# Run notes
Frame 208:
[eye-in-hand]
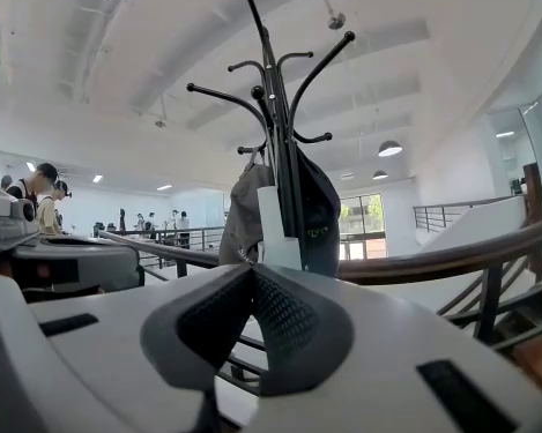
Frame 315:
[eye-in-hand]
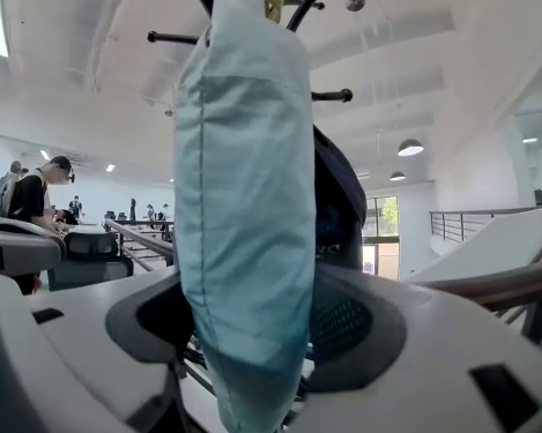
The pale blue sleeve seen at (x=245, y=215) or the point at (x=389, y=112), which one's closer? The pale blue sleeve seen at (x=245, y=215).
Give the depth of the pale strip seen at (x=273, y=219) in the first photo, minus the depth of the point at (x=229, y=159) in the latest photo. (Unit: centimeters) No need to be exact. 21 cm.
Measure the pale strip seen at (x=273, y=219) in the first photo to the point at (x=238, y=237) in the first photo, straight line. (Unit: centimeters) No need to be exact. 10 cm.
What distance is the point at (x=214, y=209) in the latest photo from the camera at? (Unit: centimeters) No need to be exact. 6 cm.
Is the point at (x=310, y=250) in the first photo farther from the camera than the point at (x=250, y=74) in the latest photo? Yes.
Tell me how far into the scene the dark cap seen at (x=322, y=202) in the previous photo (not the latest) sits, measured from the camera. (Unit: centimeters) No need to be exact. 34 cm.
